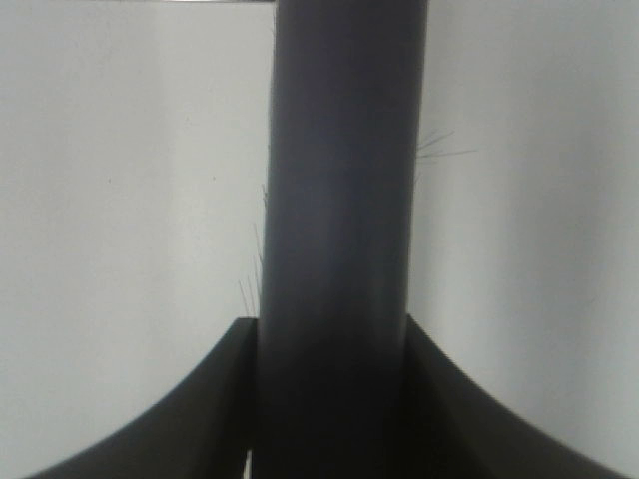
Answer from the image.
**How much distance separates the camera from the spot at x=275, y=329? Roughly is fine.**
The spot at x=275, y=329 is at a depth of 0.10 metres.

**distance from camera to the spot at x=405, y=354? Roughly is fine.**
The depth of the spot at x=405, y=354 is 0.10 metres.

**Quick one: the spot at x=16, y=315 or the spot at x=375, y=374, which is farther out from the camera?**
When the spot at x=375, y=374 and the spot at x=16, y=315 are compared by camera distance, the farther is the spot at x=16, y=315.

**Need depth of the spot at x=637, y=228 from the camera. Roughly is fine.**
The z-distance from the camera to the spot at x=637, y=228 is 0.29 metres.

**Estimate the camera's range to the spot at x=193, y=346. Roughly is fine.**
Measured from the camera, the spot at x=193, y=346 is 0.28 metres away.

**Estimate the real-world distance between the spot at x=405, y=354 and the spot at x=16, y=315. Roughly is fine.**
Taking depth into account, the spot at x=405, y=354 and the spot at x=16, y=315 are 0.26 metres apart.

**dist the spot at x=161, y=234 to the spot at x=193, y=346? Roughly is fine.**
distance from the spot at x=161, y=234 to the spot at x=193, y=346 is roughly 0.07 metres

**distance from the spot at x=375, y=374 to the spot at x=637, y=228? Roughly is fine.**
The actual distance between the spot at x=375, y=374 and the spot at x=637, y=228 is close to 0.26 metres.

